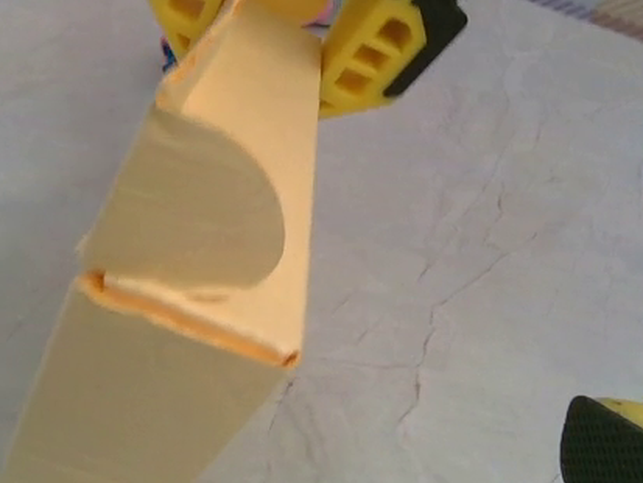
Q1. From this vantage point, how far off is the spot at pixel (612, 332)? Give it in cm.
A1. 31 cm

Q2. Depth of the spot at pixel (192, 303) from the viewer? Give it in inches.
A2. 4 in

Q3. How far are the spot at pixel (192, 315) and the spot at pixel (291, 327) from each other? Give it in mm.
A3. 20 mm

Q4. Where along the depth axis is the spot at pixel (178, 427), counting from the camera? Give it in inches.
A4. 5 in

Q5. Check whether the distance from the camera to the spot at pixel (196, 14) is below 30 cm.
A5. yes

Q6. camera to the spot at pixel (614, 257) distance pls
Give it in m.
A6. 0.35 m

